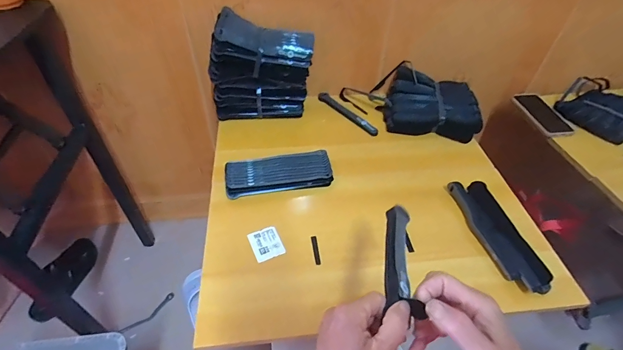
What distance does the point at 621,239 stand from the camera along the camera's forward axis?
0.947m

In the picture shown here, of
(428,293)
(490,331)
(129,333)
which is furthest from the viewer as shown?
(129,333)

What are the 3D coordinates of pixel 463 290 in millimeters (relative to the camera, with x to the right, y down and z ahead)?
(129, 98, 282)

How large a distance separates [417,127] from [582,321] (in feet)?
2.502

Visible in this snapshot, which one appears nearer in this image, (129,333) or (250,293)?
(250,293)

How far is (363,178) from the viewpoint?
0.664m

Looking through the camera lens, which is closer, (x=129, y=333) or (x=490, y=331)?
(x=490, y=331)

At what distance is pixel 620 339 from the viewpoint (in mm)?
925

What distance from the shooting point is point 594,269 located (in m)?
1.061

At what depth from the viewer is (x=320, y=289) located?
0.516m

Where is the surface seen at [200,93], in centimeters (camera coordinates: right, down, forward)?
(-28.3, -20.9, 85.1)

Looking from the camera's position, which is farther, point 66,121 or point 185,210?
point 185,210

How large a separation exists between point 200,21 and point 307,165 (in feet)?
1.300

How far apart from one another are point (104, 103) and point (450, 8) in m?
0.993

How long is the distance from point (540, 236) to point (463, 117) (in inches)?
12.04

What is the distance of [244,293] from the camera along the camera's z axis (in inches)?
20.19

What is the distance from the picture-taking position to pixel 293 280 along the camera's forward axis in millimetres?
529

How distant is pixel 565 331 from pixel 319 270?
2.882ft

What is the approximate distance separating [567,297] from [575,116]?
1.830 ft

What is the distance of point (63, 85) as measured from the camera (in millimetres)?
699

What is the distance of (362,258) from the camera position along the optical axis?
54.6 centimetres

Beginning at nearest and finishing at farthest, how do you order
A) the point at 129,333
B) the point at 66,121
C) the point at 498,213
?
the point at 498,213
the point at 66,121
the point at 129,333

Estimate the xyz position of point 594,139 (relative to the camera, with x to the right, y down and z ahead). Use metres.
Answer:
(0.693, -0.088, 0.814)
